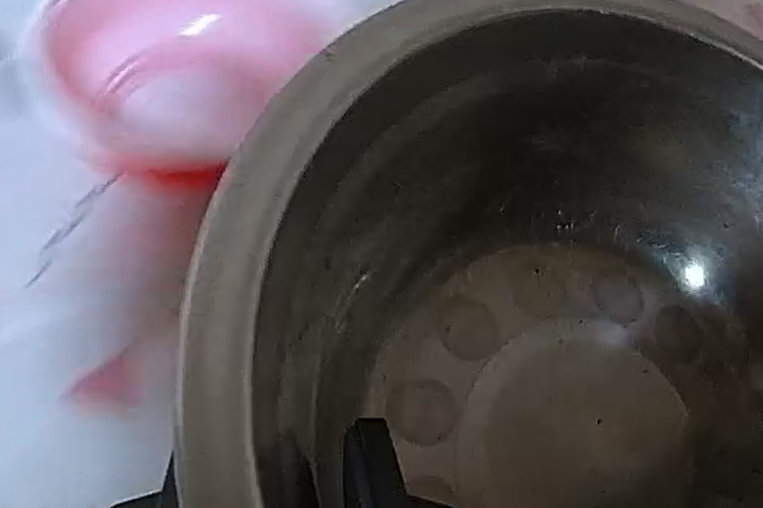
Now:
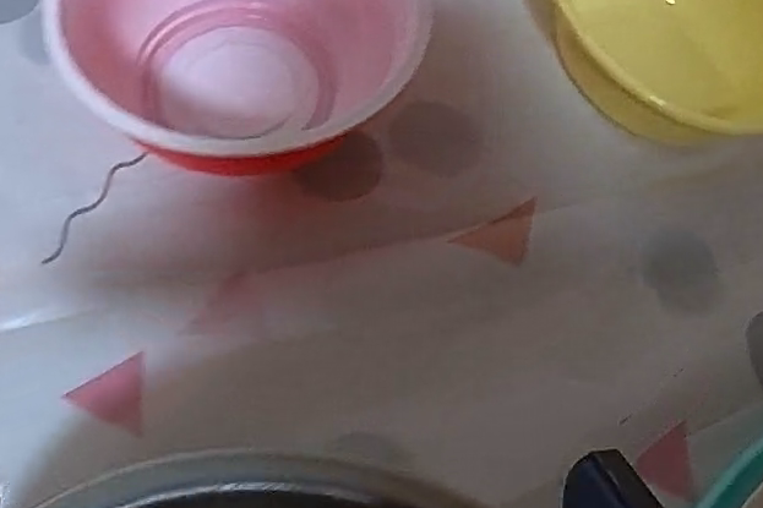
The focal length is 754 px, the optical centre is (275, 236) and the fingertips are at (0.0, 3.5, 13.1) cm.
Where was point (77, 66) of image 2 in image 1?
[61, 100]
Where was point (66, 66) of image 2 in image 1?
[41, 102]
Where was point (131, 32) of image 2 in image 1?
[95, 73]
